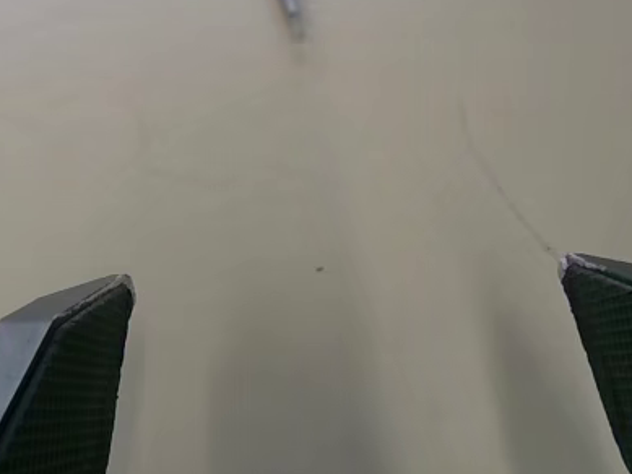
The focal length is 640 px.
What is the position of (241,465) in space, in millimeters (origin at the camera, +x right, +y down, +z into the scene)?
(-13, 39, 109)

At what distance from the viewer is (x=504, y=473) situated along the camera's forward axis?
112 millimetres

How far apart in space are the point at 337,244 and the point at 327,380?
0.096 ft

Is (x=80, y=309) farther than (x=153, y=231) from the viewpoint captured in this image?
No

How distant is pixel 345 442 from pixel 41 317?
6.1 cm

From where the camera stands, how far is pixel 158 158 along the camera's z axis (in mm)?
143

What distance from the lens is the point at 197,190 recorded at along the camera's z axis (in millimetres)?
139

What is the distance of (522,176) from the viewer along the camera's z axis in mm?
143

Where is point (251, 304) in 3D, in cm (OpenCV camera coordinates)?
(-1.3, 1.3, 12.6)

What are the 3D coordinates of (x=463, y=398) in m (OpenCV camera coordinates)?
(0.027, 0.030, 0.119)

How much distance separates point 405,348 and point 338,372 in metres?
0.014

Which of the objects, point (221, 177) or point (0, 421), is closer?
point (0, 421)

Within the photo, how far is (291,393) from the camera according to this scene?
11.7cm

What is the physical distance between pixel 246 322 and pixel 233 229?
0.022 metres

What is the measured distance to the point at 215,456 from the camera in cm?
10.8

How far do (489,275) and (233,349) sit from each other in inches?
2.11

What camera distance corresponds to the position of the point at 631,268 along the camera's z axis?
0.091 m

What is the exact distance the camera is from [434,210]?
139mm

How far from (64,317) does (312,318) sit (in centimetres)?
5.8

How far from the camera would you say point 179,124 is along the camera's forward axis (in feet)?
0.487

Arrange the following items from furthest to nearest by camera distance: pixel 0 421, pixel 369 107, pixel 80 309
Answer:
1. pixel 369 107
2. pixel 80 309
3. pixel 0 421

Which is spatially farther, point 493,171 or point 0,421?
point 493,171

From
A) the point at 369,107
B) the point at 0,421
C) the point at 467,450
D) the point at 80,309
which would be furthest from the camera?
the point at 369,107
